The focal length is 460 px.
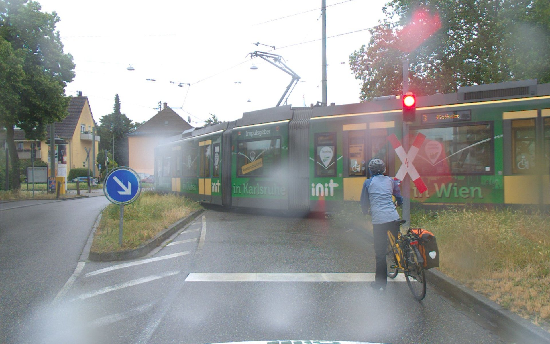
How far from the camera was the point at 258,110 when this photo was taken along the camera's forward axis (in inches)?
637

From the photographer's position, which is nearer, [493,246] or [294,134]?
[493,246]

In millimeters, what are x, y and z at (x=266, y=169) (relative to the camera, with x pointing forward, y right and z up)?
(15299, -419, 0)

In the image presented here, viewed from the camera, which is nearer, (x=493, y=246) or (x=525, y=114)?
(x=493, y=246)

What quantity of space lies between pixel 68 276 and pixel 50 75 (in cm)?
2471

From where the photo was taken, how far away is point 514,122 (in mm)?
13038

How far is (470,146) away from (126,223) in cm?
797

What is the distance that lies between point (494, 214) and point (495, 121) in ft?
10.2

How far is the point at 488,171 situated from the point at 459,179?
0.71 metres

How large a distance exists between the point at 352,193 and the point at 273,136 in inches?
129

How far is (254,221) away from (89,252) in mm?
6115

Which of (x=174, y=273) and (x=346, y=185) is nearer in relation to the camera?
(x=174, y=273)

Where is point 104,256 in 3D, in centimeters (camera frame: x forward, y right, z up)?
(815, -308, -147)

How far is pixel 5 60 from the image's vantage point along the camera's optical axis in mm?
22168

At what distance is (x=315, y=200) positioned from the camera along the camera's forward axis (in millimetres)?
13950

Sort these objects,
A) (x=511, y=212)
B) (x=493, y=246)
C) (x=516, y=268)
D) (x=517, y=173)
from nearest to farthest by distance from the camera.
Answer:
(x=516, y=268)
(x=493, y=246)
(x=511, y=212)
(x=517, y=173)

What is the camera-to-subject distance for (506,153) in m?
11.2

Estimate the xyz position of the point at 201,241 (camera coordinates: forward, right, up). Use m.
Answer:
(8.87, -1.50, -1.31)

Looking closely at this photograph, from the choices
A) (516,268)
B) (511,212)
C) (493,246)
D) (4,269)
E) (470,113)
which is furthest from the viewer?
(470,113)

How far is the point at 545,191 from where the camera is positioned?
1069cm

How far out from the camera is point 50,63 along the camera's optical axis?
30641mm

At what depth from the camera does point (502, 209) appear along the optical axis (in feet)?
34.6

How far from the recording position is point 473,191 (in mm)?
11516
